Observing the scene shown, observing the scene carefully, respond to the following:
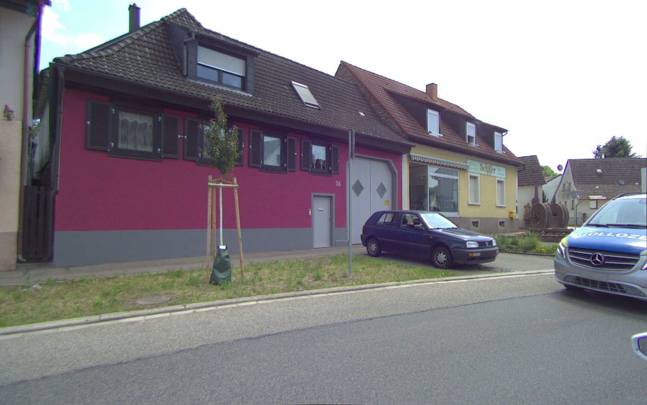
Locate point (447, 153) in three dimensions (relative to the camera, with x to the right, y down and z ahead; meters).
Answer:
(6.71, -2.75, 18.43)

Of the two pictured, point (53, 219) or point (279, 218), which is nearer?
point (53, 219)

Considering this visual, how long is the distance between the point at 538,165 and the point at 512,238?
21582 mm

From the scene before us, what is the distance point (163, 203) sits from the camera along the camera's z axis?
9.34m

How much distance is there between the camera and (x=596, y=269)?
593cm

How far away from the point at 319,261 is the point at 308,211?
13.8 ft

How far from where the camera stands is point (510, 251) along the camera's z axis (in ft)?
37.1

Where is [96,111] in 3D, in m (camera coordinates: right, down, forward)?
(-5.75, -2.24, 8.31)

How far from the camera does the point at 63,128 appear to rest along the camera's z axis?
7.94 metres

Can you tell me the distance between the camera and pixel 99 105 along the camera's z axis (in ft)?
27.4

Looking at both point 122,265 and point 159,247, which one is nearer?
point 122,265

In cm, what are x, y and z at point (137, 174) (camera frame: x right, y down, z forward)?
(-507, -78, 895)

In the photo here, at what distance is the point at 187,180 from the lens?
31.9 feet

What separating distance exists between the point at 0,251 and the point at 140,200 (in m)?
2.92

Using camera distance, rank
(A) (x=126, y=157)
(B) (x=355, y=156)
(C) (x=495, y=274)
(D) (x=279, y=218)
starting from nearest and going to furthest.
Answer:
(C) (x=495, y=274) < (A) (x=126, y=157) < (D) (x=279, y=218) < (B) (x=355, y=156)

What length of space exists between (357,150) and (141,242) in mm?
8824

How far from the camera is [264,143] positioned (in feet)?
38.0

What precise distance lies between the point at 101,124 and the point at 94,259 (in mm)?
3256

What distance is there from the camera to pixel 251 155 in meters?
11.0

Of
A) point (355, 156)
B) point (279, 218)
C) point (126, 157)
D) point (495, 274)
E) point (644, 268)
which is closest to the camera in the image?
point (644, 268)

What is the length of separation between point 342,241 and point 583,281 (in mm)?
8148

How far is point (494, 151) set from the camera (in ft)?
70.7

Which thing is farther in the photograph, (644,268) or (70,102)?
(70,102)
